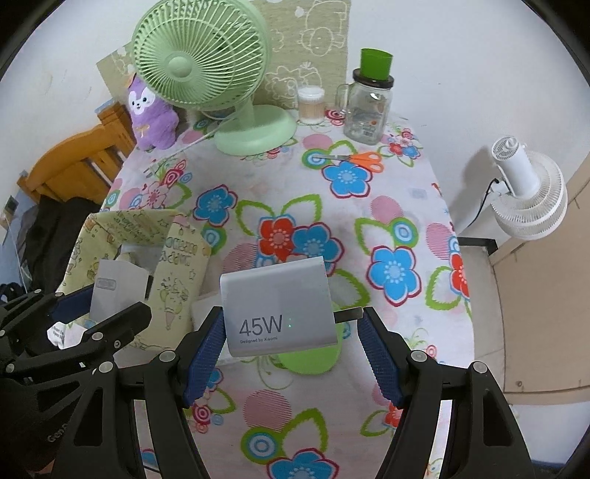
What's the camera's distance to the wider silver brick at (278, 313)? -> 107 mm.
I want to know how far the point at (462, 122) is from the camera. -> 415 mm.
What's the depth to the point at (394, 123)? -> 423 mm.
